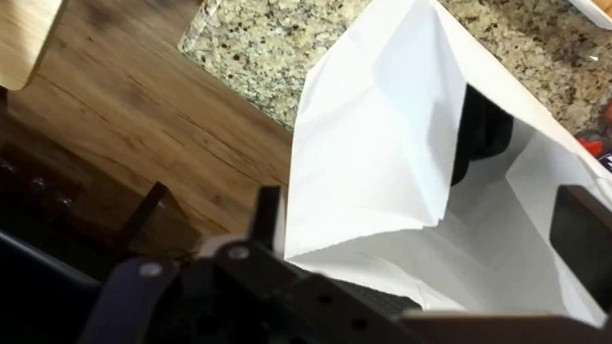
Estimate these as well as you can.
less depth (point 77,47 vs point 139,248): Point 77,47
point 106,49-point 562,136 closer to camera: Point 562,136
point 287,112 camera range: 1.8 ft
point 486,326 camera distance: 0.3 ft
measured depth of point 118,220: 5.5 ft
point 562,136 to point 486,326 dist: 0.4 ft
real distance point 287,112 to point 139,248: 4.3 ft
